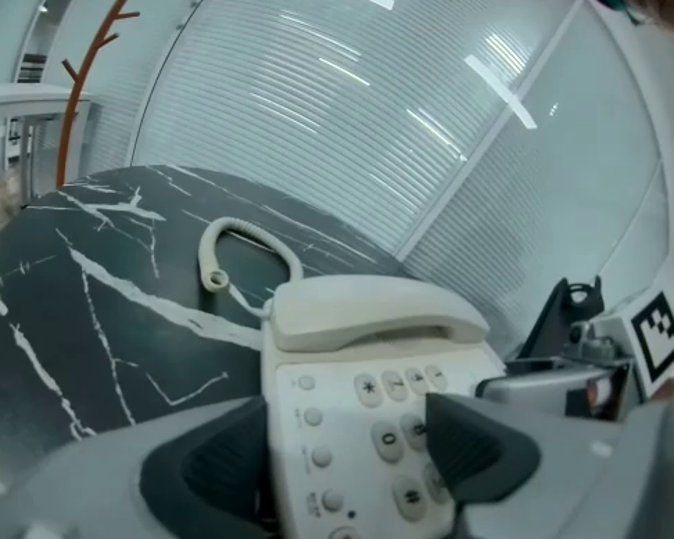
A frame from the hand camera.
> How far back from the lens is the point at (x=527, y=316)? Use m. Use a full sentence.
Looking through the camera, the point at (x=527, y=316) is about 0.906 m away.
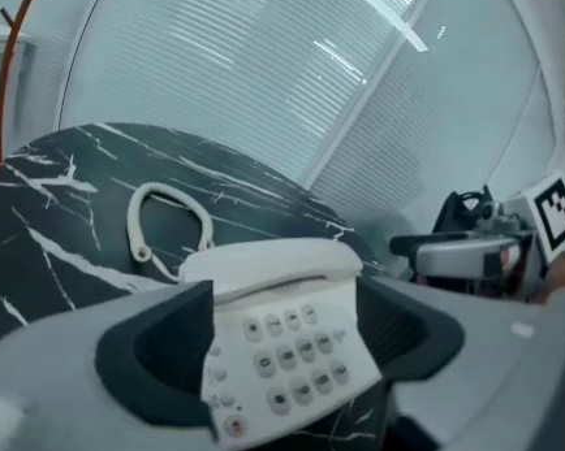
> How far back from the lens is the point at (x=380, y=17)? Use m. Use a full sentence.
Looking through the camera, the point at (x=380, y=17) is about 0.446 m away.
